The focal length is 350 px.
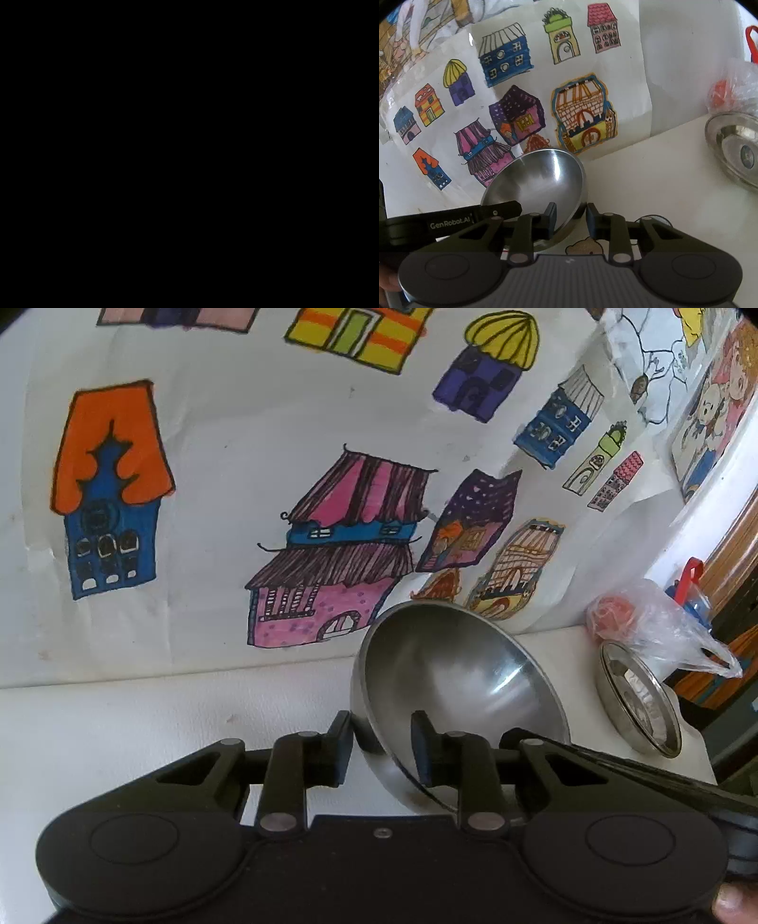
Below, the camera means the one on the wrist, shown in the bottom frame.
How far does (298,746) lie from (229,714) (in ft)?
0.26

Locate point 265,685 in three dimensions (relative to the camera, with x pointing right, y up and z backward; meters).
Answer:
(-0.060, -0.026, -0.175)

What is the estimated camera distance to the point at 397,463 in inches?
4.94

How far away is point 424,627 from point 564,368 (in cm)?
15.3

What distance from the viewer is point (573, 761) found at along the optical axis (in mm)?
82

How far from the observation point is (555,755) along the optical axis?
0.09 meters

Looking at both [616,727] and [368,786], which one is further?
[616,727]

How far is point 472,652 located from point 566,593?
0.20 m

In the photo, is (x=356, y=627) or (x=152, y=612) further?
(x=356, y=627)

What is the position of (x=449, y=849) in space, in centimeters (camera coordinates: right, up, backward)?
(1.2, -3.7, -5.3)

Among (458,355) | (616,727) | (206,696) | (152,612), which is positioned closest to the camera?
(458,355)

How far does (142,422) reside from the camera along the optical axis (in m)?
0.07

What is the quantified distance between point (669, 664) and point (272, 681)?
0.52 metres

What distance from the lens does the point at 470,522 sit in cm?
17.3

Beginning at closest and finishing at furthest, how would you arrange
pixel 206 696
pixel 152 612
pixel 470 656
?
pixel 152 612, pixel 206 696, pixel 470 656

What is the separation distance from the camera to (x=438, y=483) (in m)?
0.14

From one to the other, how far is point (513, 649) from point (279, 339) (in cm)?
18.7

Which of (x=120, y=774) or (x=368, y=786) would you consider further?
(x=368, y=786)

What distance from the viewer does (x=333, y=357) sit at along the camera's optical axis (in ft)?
0.27

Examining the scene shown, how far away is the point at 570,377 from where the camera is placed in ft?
0.38

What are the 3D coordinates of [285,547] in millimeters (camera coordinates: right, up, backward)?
(-39, 35, -135)

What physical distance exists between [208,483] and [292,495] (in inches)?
1.23

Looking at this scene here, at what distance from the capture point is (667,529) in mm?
363
